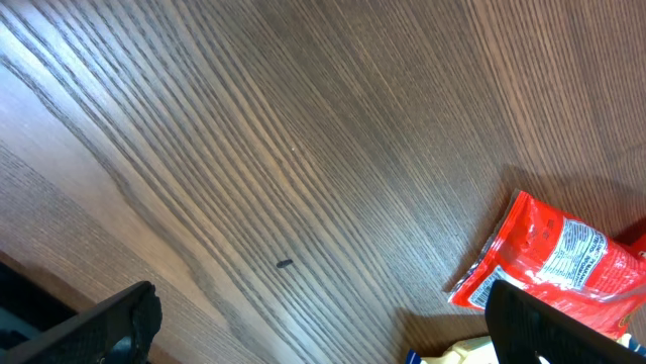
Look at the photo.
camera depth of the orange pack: 0.239 m
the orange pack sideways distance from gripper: 0.164 m right
